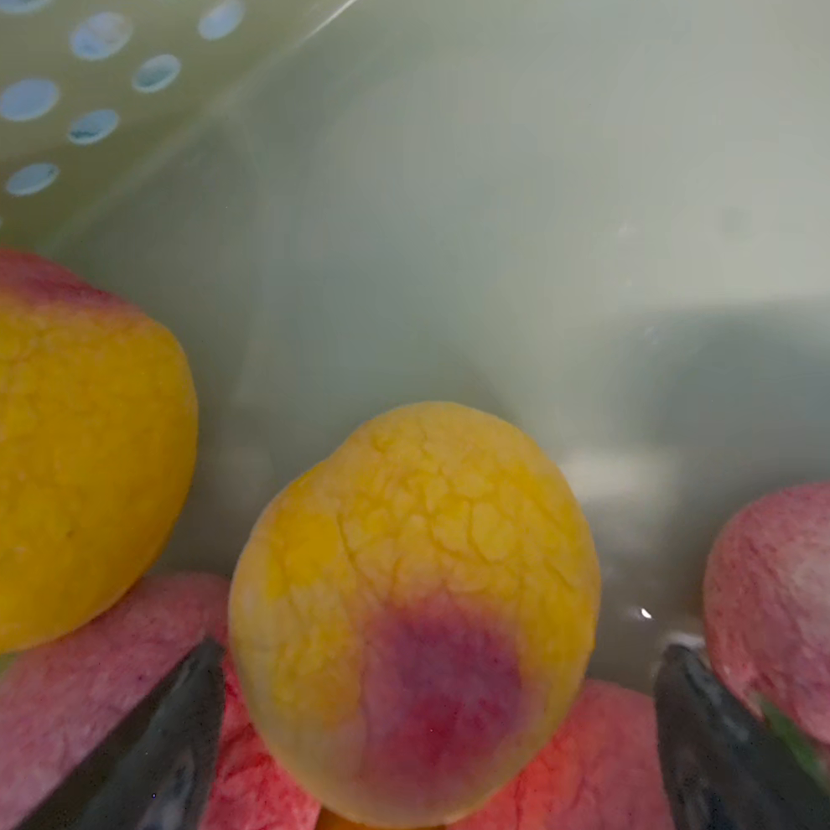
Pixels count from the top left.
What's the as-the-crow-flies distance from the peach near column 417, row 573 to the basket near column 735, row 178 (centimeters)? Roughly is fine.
10 centimeters
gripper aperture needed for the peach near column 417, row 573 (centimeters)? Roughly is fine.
6 centimeters
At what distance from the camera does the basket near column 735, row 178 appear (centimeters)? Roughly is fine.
12 centimeters
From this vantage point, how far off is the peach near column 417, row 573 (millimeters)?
88 millimeters
